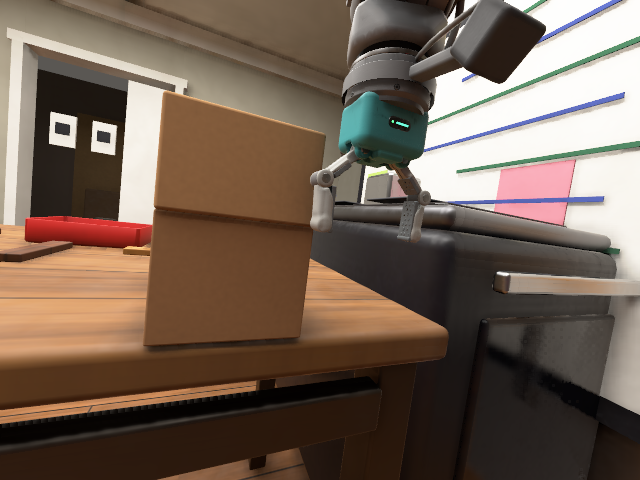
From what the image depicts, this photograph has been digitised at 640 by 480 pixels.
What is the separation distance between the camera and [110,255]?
18.13 inches

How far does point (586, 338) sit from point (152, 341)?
0.910 metres

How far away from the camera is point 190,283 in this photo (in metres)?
0.193

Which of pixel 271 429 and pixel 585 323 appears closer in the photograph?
pixel 271 429

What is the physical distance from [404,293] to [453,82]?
1.208 m

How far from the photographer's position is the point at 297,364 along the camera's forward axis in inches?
9.19

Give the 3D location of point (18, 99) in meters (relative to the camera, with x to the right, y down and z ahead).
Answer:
(-2.538, -1.183, 2.185)

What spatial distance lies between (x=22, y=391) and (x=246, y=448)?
0.168m

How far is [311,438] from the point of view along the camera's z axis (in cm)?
25.9

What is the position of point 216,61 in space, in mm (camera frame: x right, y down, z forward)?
(-1107, -1910, 2777)

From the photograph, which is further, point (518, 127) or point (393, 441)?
point (518, 127)

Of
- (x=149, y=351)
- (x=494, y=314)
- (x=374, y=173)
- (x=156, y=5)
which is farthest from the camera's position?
(x=156, y=5)

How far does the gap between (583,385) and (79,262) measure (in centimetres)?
111.2

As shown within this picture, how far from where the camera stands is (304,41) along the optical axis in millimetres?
2658

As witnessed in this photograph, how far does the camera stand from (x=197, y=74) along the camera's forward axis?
2.725 meters

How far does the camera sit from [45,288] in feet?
0.892

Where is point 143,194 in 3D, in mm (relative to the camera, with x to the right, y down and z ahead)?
(-1748, -451, 2571)

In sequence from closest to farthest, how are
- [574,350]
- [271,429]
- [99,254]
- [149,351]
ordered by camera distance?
[149,351] < [271,429] < [99,254] < [574,350]

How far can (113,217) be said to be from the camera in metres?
3.738

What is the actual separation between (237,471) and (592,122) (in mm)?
1577

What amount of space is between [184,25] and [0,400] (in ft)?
11.430

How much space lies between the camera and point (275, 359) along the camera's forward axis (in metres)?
0.225

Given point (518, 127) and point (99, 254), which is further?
point (518, 127)
